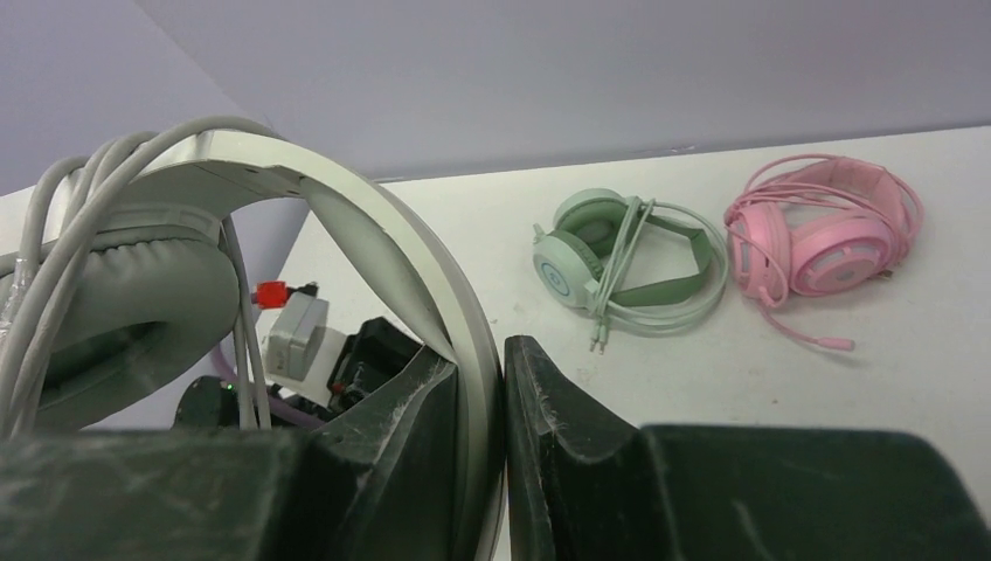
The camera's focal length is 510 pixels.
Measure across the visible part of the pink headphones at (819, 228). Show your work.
Actual size ~ 21.3 cm
Edges: (766, 319), (859, 160)
Apparent size = sqrt((859 - 766)**2 + (319 - 160)**2) = 184 px
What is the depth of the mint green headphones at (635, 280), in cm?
63.5
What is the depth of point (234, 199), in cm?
15.0
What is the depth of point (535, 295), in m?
0.70
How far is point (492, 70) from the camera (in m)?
0.69
